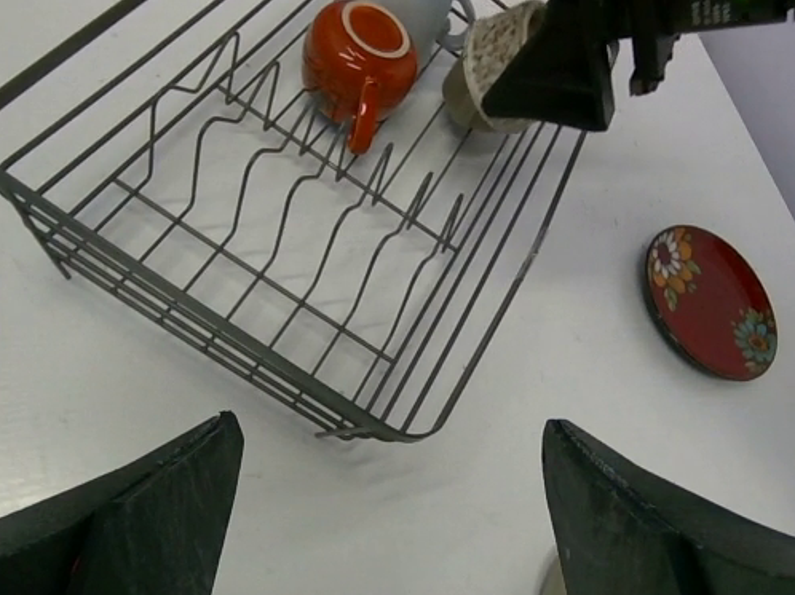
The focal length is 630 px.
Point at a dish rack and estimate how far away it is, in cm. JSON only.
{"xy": [177, 174], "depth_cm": 41.9}
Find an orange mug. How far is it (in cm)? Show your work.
Pixel: (361, 64)
Edge pixels: (322, 110), (391, 13)
Size in the image = sqrt((391 - 322)^2 + (110 - 13)^2) = 119 px
Real size: about 8.4 cm
Distance from the camera = focal length * real size / size in the image = 630 * 8.4 / 119 = 44.5 cm
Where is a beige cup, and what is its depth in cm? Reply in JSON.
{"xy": [497, 39], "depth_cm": 35.9}
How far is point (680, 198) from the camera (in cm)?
64.9
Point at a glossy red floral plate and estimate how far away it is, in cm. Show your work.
Pixel: (709, 303)
Edge pixels: (661, 232), (756, 375)
Size in the image = sqrt((756 - 661)^2 + (375 - 232)^2) = 172 px
Real size: about 15.9 cm
Distance from the camera = focal length * real size / size in the image = 630 * 15.9 / 172 = 58.2 cm
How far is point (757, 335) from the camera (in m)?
0.596
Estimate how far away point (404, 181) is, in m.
0.500
